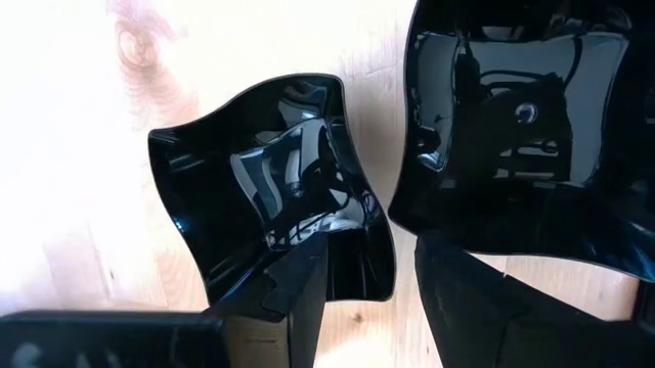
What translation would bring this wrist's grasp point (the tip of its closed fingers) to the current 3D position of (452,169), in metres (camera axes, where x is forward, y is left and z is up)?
(0.018, -0.037, 0.026)

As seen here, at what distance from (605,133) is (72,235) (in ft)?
0.93

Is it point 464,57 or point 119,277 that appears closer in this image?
point 464,57

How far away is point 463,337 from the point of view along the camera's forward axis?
2.90 inches

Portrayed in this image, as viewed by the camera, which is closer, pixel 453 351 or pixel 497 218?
pixel 453 351

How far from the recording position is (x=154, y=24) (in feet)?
0.52

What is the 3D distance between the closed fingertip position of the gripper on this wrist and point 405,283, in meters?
0.07

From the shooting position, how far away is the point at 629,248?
0.12m

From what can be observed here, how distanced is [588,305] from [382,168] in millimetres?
107

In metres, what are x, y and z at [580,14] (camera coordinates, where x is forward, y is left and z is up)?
(0.102, -0.078, 0.054)

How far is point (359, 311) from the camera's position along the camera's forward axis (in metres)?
0.17

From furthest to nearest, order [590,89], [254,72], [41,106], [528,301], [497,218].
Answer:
[41,106]
[254,72]
[497,218]
[590,89]
[528,301]

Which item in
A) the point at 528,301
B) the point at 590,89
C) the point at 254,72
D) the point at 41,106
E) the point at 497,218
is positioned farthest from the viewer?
the point at 41,106

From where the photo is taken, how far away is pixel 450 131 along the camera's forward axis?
0.405 feet

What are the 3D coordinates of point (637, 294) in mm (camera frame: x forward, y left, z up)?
(133, -124, -44)

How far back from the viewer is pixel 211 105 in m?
0.17

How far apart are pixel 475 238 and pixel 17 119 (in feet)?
0.85

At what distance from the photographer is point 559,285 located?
143 mm

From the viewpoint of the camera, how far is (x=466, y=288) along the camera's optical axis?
72 millimetres

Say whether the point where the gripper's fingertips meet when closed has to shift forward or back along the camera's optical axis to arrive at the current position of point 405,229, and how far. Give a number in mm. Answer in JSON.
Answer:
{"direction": "forward", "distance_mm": 29}

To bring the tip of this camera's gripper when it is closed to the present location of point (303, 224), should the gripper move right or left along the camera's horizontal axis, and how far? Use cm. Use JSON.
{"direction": "left", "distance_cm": 2.1}

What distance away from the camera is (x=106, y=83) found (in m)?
0.17

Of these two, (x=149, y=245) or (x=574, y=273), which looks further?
(x=149, y=245)

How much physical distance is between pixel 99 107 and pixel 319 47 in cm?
12.9

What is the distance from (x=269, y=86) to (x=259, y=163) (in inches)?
1.15

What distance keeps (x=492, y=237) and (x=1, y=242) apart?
31.0 cm

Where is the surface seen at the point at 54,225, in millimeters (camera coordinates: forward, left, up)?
(213, 179, -25)
